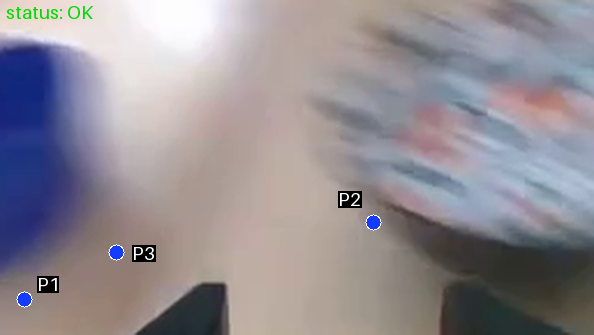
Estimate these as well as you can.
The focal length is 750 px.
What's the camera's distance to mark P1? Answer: 0.282 metres
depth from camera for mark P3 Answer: 0.293 metres
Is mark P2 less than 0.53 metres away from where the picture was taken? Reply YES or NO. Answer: YES
